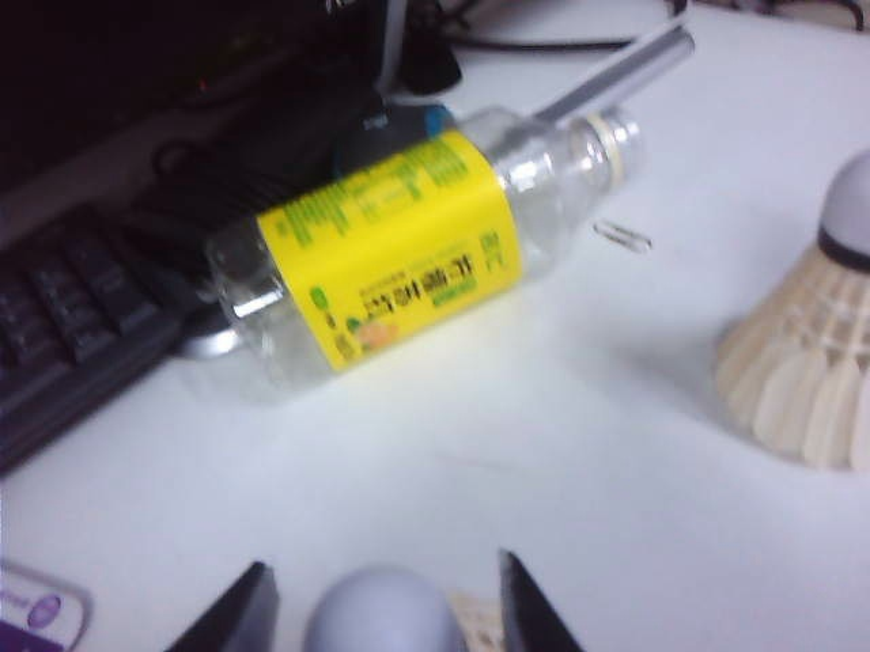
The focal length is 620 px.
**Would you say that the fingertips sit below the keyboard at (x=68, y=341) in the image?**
yes

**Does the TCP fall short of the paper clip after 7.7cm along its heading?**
yes

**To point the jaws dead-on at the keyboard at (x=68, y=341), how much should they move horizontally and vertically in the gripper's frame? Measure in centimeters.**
14.4cm to the left and 4.7cm down

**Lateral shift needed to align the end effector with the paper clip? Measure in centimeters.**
8.3cm to the right

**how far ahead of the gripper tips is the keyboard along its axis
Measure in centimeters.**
15.0cm

